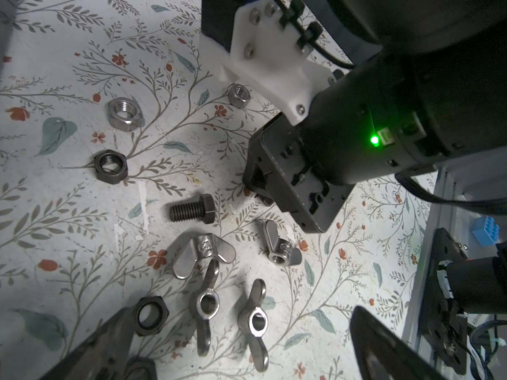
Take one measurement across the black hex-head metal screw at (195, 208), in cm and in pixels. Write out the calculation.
Real span ≈ 3.4 cm
Edges: (170, 208), (214, 208)
Apparent span = 214 - 170 = 44 px
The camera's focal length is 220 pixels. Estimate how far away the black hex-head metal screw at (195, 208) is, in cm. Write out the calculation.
Depth = focal length × real span / apparent span = 220 × 3.4 / 44 = 17.0 cm
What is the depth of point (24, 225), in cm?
13.5
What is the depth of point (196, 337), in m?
0.154
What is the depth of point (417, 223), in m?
0.355
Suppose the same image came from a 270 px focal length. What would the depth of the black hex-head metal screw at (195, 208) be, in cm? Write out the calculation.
Depth = focal length × real span / apparent span = 270 × 3.4 / 44 = 20.9 cm
